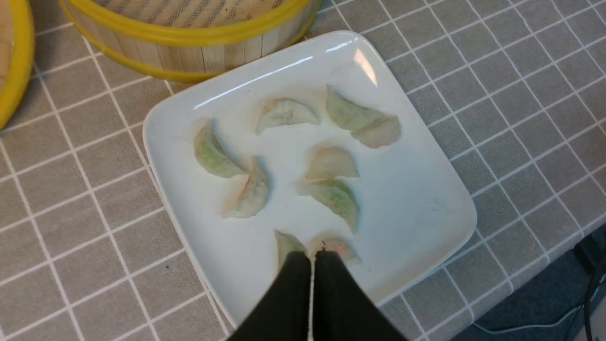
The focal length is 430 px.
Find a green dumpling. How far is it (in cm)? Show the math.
Location: (213, 160)
Opposite edges: (199, 132), (228, 177)
Size in the image = sqrt((228 - 199)^2 + (177 - 132)^2) = 54 px
Actual size ≈ 4.6 cm
Depth = focal length * actual size / size in the image = 430 * 4.6 / 54 = 36.6 cm
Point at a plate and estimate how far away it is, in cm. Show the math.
Location: (417, 219)
Opposite edges: (183, 243), (427, 128)
Size in the image = sqrt((427 - 183)^2 + (243 - 128)^2) = 270 px
Actual size ≈ 24.3 cm
Depth = focal length * actual size / size in the image = 430 * 24.3 / 270 = 38.7 cm
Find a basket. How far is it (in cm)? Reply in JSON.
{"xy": [180, 39], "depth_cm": 33.9}
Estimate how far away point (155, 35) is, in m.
0.336
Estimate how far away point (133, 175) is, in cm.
36.9
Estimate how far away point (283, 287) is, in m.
0.093
